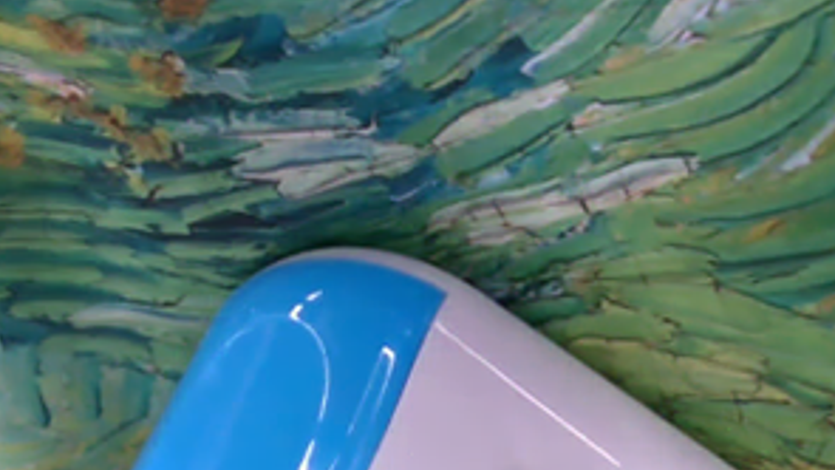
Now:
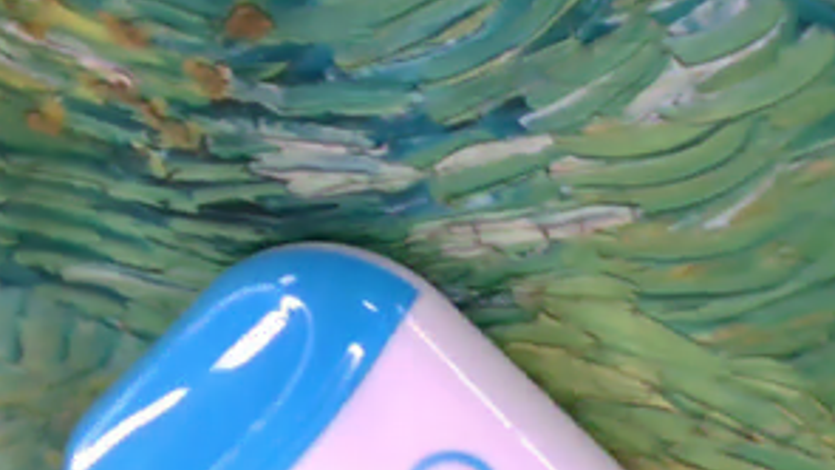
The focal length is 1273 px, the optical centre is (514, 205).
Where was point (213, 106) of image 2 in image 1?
[175, 105]
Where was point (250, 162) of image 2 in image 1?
[232, 166]
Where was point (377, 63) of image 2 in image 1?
[334, 27]
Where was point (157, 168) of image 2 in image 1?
[137, 187]
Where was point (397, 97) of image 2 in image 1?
[368, 66]
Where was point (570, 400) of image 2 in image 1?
[660, 401]
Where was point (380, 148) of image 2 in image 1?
[369, 127]
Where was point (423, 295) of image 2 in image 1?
[453, 295]
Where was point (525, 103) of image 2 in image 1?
[523, 45]
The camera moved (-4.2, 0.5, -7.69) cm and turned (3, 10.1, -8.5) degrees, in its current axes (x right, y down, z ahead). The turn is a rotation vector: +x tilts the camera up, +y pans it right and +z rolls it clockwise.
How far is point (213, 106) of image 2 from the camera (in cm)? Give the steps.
Same point in image 1: (175, 105)
Lens distortion: small
Corrected for the turn = (175, 105) rotated by (-3, -10.1, 8.5) degrees = (-62, 98)
Disparity in x = -62 - 213 = -275 px
Pixels from centre = -62 - 514 = -576 px
Depth = (focal length * move right - pixels from centre * move ahead) / disparity = (1273 * (-4.2) - (-576) * (-7.69)) / (-275) = (-5346.6 - 4429.44) / (-275) = -9776.04 / (-275) = 35.5 cm
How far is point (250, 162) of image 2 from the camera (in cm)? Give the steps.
Same point in image 1: (232, 166)
Lens distortion: small
Corrected for the turn = (232, 166) rotated by (-3, -10.1, 8.5) degrees = (-10, 171)
Disparity in x = -10 - 250 = -260 px
Pixels from centre = -10 - 514 = -524 px
Depth = (focal length * move right - pixels from centre * move ahead) / disparity = (1273 * (-4.2) - (-524) * (-7.69)) / (-260) = (-5346.6 - 4029.56) / (-260) = -9376.16 / (-260) = 36.1 cm
